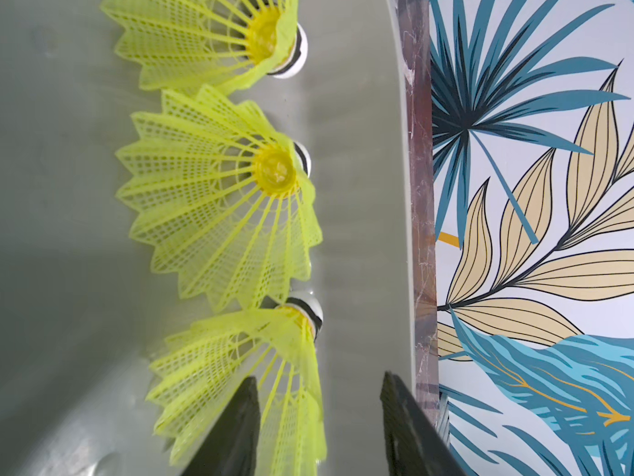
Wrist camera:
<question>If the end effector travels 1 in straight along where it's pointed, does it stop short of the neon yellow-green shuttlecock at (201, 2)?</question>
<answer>Yes</answer>
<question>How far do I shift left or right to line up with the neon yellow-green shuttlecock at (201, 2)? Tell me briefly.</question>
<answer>Probably 1.7 in to the left.</answer>
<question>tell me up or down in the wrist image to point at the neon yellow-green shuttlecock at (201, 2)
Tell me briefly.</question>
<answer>Up, in the image.</answer>
